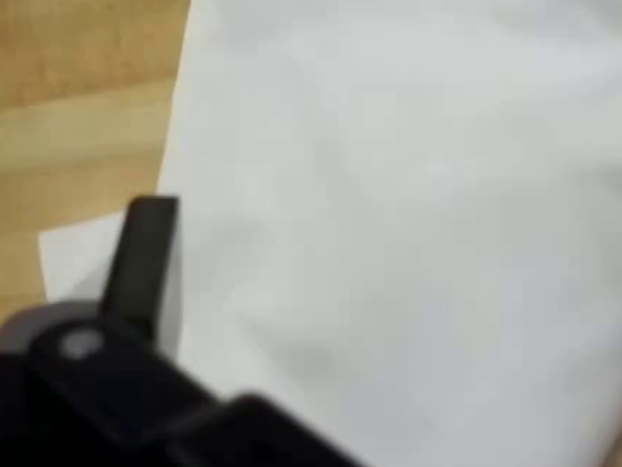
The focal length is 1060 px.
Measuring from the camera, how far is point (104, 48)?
0.43m

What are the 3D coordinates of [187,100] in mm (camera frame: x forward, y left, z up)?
(398, 47, 51)

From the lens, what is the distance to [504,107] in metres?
0.33

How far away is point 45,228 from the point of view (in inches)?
17.95

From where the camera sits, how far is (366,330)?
1.177 ft

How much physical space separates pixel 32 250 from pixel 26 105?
6.3 centimetres

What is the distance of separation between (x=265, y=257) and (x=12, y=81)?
152 mm

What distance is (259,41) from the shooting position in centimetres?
38.4

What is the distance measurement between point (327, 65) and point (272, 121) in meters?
0.03

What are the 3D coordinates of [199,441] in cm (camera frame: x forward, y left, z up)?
(9.2, 1.0, -1.8)

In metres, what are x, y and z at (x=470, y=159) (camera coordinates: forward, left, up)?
(0.332, -0.050, 0.024)

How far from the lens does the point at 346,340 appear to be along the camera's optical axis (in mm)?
364

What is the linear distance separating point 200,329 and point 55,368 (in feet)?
0.97

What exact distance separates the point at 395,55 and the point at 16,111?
185 mm

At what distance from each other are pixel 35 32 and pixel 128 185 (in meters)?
0.08

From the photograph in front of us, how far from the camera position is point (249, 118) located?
0.39 m

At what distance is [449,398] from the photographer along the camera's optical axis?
344mm

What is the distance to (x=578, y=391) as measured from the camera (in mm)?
324
